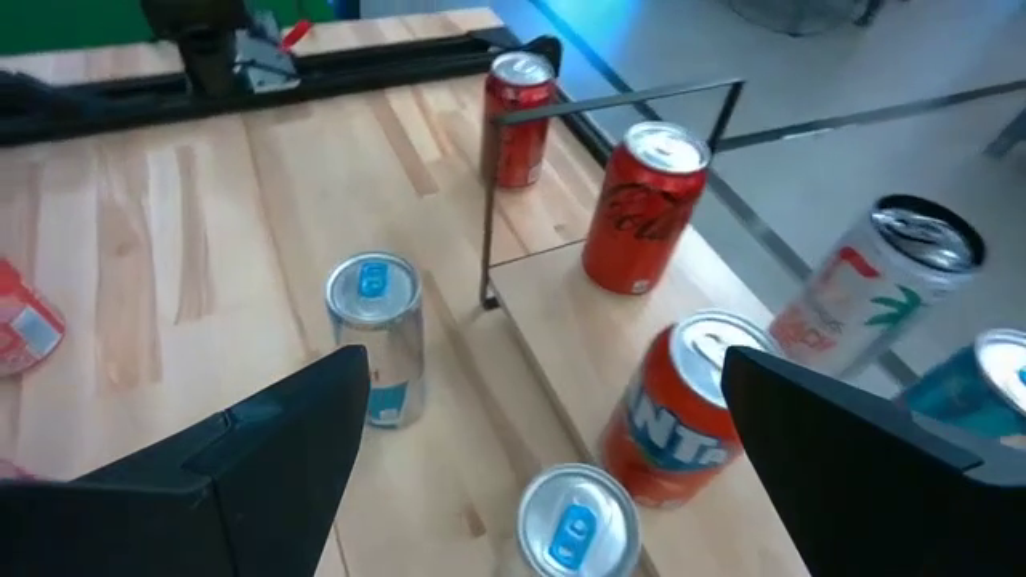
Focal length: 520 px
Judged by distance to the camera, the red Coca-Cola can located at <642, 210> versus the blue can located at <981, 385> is farther.
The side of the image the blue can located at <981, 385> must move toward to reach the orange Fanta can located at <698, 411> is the left.
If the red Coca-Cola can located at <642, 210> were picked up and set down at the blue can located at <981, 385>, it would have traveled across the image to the right.
